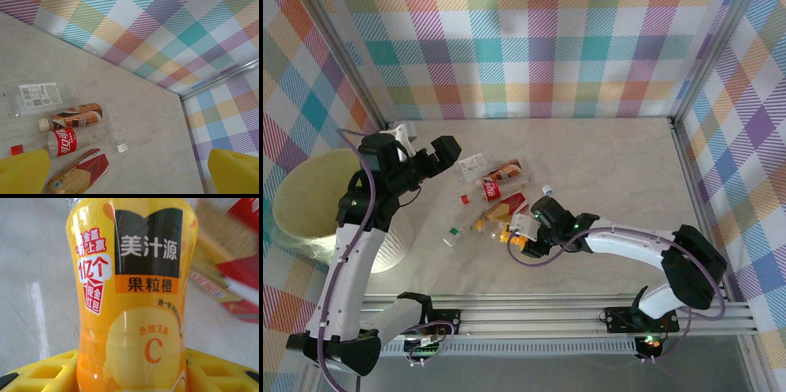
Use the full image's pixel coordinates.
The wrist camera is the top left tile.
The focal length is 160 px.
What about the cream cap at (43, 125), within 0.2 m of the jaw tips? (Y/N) N
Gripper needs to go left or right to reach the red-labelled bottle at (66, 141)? With the gripper as reference, the red-labelled bottle at (66, 141) sits to the left.
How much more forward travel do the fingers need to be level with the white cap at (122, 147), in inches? In the pointing direction, the distance still to close between the jaws and the white cap at (122, 147) is 11.8 in.
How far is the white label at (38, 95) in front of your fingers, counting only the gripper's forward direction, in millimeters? Along the tool axis, the white label at (38, 95) sits beyond the tool tip by 274 mm.
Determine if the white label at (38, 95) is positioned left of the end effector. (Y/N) Y
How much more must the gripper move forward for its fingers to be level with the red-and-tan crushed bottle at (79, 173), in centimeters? The along-axis distance from the fingertips to the red-and-tan crushed bottle at (79, 173) works out to 17.1 cm.
